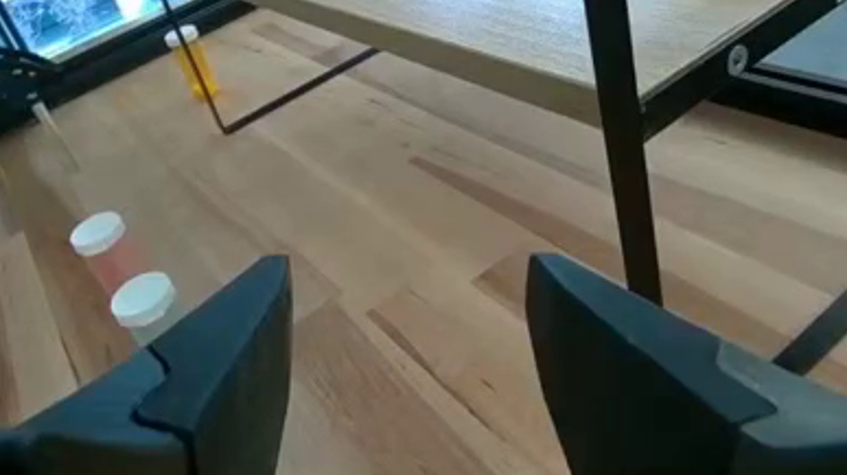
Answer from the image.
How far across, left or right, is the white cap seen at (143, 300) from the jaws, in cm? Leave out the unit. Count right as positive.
-9.8
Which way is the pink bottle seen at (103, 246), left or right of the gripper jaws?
left
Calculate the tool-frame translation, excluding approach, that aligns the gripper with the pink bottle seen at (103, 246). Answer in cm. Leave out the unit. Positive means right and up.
(-13.4, -10.5)
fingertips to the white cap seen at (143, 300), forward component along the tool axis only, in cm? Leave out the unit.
15.8
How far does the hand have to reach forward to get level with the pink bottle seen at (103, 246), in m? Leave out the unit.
0.215
